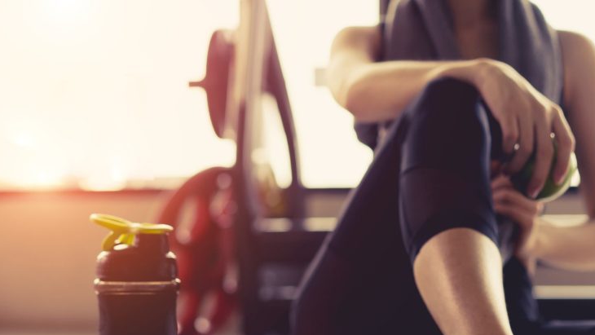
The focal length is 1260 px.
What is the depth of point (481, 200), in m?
1.28
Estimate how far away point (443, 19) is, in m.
1.64
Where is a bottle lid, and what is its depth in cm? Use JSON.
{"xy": [134, 251], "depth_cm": 129.9}
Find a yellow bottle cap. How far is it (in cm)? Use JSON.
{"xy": [125, 229], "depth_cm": 128.4}
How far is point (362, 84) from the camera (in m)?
1.54
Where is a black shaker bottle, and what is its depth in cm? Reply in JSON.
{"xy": [138, 297], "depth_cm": 130.7}
